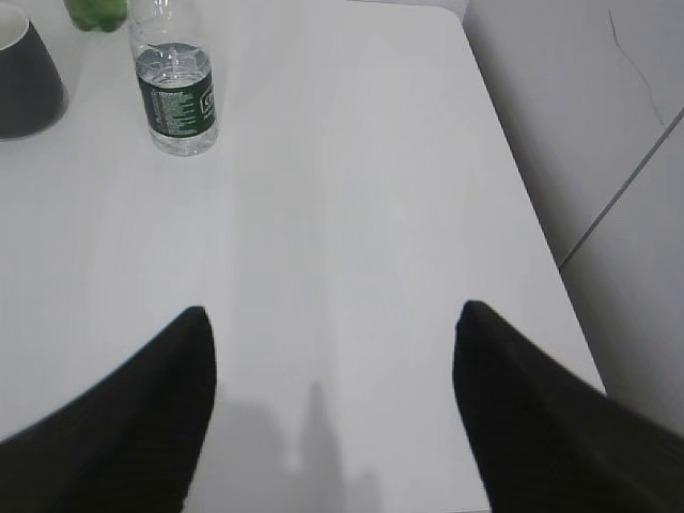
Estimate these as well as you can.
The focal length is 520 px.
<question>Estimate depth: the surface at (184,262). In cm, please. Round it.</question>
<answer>40 centimeters from the camera.</answer>
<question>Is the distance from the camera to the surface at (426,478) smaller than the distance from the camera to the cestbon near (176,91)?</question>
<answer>Yes.</answer>
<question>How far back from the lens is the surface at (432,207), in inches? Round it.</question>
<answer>The surface at (432,207) sits about 18 inches away.</answer>
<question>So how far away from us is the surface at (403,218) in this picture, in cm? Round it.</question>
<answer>Close to 45 centimeters.</answer>
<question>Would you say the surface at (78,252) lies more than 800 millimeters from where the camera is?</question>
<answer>No.</answer>
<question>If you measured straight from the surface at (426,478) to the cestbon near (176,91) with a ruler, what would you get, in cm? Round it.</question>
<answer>Close to 33 centimeters.</answer>
